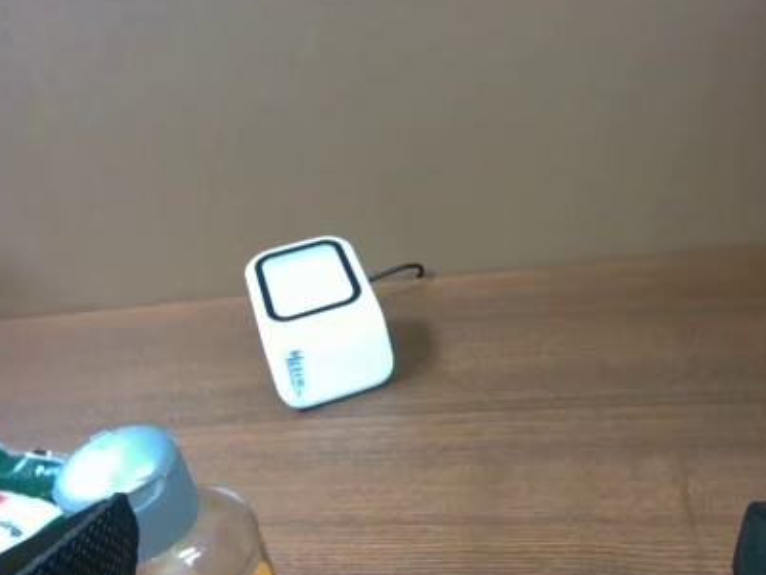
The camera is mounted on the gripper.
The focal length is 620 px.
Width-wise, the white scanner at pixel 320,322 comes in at 3 in.
